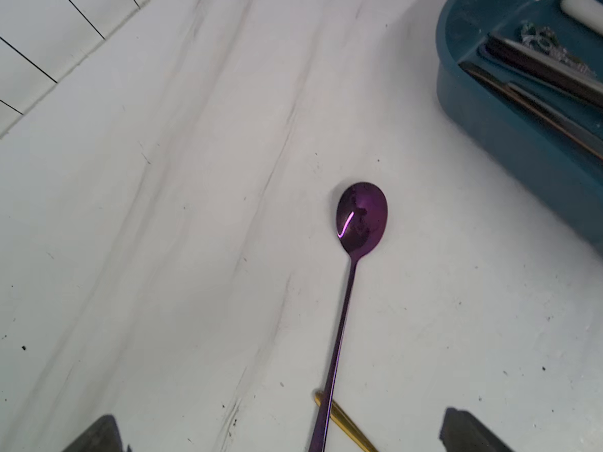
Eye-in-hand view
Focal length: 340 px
**If the camera image were accidentally flipped horizontally once, which side of the gripper would the spoon at <361, 210> be on, left or right?**
left

**In the camera image, which side of the spoon at <361, 210>, left or right, is the one farther from the gripper?**
right

